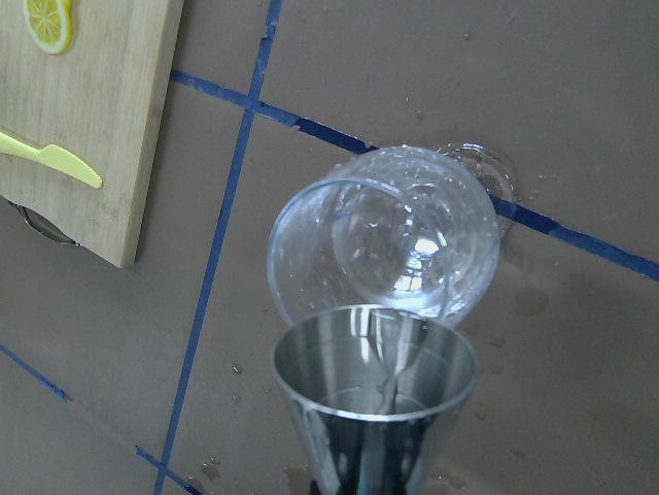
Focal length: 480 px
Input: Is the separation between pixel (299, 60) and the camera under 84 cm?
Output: yes
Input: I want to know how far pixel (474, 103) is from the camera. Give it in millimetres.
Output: approx. 311 mm
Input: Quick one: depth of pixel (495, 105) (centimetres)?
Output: approx. 30.5 cm
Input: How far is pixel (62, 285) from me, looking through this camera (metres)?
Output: approx. 0.527 m
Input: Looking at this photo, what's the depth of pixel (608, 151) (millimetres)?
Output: approx. 285 mm
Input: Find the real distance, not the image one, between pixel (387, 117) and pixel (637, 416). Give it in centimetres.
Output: approx. 25.8 cm
